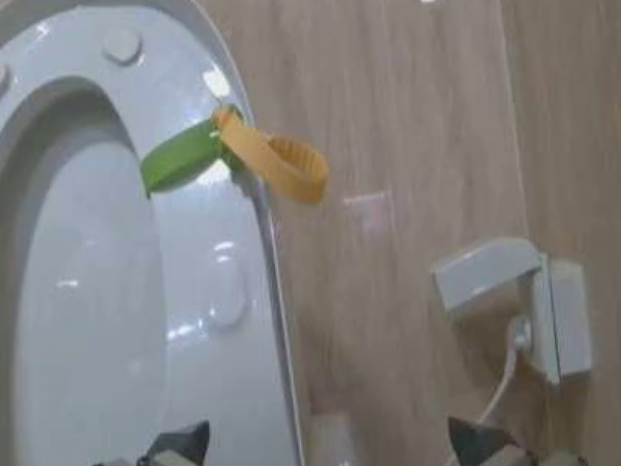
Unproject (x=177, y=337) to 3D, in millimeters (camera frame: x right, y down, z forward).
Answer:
(-97, 57, 358)

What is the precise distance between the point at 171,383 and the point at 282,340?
8.3 cm

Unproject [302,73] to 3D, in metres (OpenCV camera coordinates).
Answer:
(-0.013, -0.175, 0.747)

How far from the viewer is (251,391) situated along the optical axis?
1.162ft

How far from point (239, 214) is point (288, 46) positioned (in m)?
0.423

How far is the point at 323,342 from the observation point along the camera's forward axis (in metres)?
0.716

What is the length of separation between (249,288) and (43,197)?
0.244 metres

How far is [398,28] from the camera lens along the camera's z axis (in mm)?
740

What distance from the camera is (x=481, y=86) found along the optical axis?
722 mm

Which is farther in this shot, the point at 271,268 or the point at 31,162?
the point at 31,162

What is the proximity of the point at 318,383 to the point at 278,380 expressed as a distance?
37.1 centimetres

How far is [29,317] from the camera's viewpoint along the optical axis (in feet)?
1.472

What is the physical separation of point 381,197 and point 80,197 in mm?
407

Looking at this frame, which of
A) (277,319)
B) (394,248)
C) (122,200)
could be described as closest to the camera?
(277,319)

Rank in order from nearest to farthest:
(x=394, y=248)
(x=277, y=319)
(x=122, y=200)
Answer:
1. (x=277, y=319)
2. (x=122, y=200)
3. (x=394, y=248)

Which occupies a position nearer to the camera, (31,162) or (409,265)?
(31,162)

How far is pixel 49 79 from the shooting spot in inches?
17.93

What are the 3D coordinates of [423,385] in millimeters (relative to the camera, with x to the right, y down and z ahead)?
(160, 163, 700)

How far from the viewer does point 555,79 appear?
58.3cm

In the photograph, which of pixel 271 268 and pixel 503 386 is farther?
pixel 503 386

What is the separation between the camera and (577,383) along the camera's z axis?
0.585m

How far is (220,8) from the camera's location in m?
0.768

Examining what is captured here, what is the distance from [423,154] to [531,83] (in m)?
0.154
